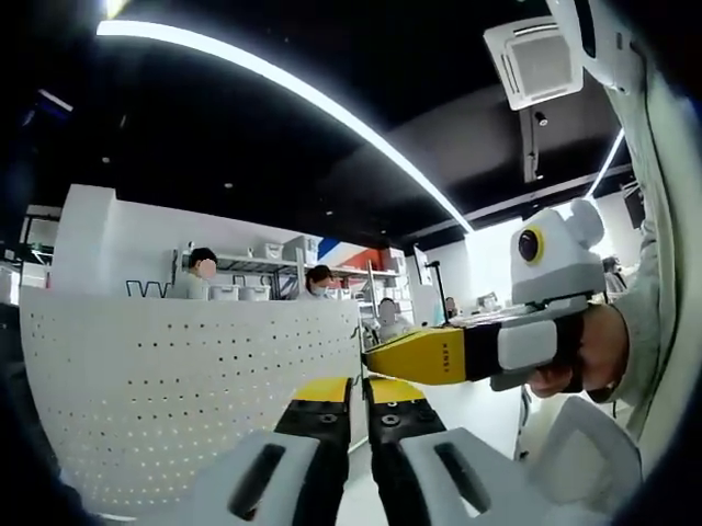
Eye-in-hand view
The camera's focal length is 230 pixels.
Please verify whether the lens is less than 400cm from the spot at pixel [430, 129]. yes
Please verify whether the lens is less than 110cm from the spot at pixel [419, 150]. no
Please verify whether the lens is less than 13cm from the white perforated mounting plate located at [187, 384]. no
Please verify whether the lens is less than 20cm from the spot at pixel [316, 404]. yes
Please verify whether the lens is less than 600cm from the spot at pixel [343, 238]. yes
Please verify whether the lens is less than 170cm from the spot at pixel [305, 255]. no
